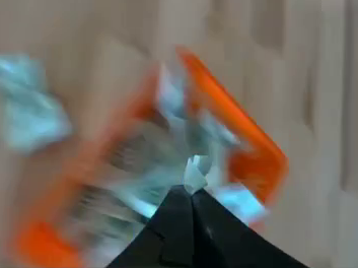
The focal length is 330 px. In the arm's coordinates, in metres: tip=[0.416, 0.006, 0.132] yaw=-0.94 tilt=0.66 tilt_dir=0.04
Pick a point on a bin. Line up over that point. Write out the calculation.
Bin: pixel (241, 145)
Going straight down, the gripper lands at: (110, 207)
Offset right in the picture ≈ 0.093 m
Offset up in the picture ≈ 0.045 m
Picture right, in the arm's axes = (cos(yaw), sin(yaw)) = (cos(-0.94), sin(-0.94)) = (0.590, -0.808)
Picture up, in the arm's axes = (-sin(yaw), cos(yaw)) = (0.808, 0.590)
Move = offset right * picture right + offset up * picture up = 0.093 * (0.590, -0.808) + 0.045 * (0.808, 0.590) = (0.091, -0.049) m
Goal = tip + move = (0.416, 0.006) + (0.091, -0.049) = (0.507, -0.043) m
Distance to move = sqrt(0.091^2 + (-0.049)^2) = 0.103 m
Already lined up (within 0.02 m)? 0.103 >= 0.02, so no
